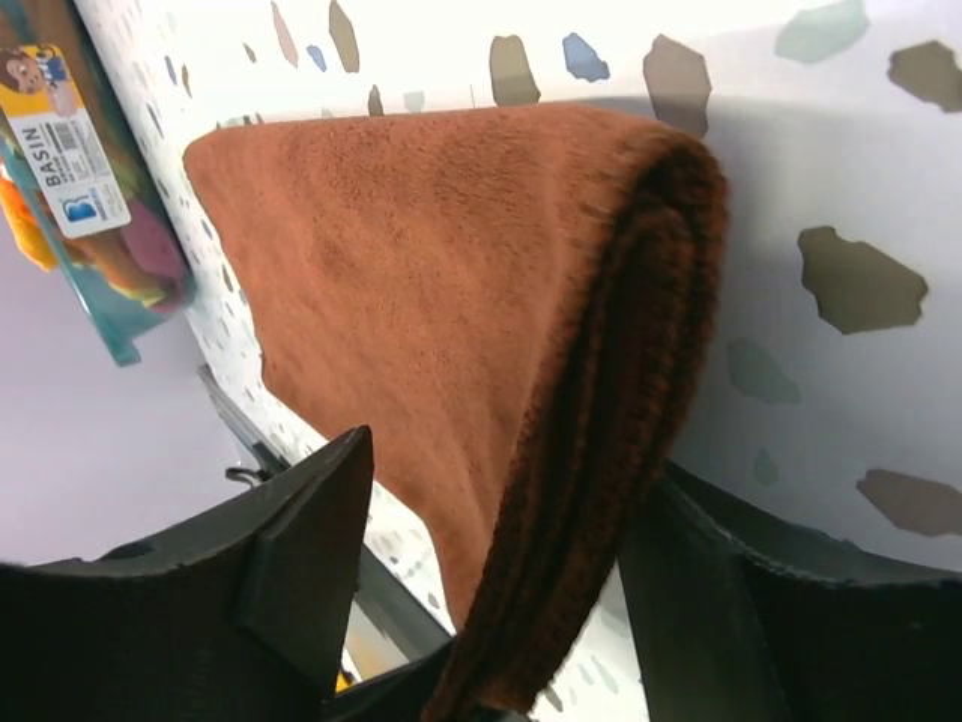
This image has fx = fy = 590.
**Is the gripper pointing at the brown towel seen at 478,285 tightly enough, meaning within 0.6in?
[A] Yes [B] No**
[B]

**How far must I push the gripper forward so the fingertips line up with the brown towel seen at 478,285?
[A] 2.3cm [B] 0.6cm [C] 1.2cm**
[A]

